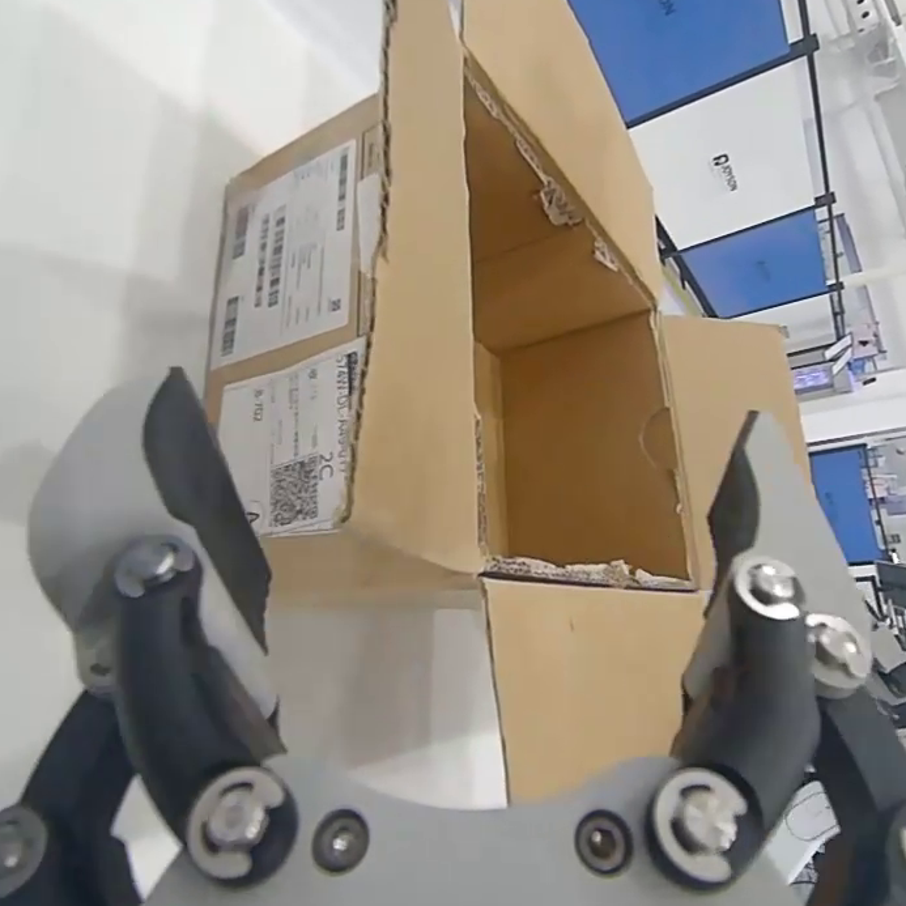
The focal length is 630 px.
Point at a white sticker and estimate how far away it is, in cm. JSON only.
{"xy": [286, 428], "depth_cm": 27.4}
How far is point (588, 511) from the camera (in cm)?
52.2
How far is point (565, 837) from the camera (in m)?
0.062
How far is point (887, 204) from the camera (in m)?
5.826
